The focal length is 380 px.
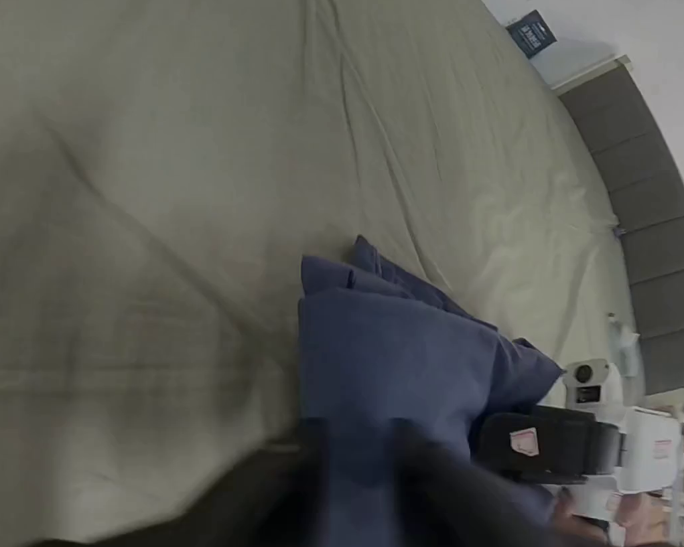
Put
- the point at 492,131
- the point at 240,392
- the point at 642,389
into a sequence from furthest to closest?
the point at 642,389
the point at 492,131
the point at 240,392

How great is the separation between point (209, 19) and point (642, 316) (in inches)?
46.26

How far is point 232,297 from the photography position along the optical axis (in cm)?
15.0

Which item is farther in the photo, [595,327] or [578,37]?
[578,37]

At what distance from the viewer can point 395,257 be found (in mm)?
228

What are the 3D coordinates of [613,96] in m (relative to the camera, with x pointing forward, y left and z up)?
(1.015, -0.955, 0.622)

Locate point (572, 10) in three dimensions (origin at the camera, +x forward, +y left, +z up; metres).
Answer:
(0.908, -0.761, 0.877)

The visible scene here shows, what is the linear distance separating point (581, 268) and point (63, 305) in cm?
71.2

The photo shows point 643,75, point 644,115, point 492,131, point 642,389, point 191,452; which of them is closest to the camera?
point 191,452

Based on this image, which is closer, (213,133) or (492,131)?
(213,133)

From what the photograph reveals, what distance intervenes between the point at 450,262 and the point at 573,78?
4.688 feet

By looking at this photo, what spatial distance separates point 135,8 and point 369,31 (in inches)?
8.22

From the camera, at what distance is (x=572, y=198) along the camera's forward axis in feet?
2.23

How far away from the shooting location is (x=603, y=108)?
1.04m

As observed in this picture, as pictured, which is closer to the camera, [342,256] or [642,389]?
[342,256]

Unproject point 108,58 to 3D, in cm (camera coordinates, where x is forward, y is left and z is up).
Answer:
(13.1, 10.5, 9.4)

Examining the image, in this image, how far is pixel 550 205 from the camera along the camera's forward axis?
0.54 meters

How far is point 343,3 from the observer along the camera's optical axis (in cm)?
27.5

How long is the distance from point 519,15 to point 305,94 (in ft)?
4.00

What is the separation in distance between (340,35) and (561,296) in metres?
0.43

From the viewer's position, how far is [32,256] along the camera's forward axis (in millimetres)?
100

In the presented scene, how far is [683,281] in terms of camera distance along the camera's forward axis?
2.552 feet

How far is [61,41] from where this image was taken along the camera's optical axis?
115 mm
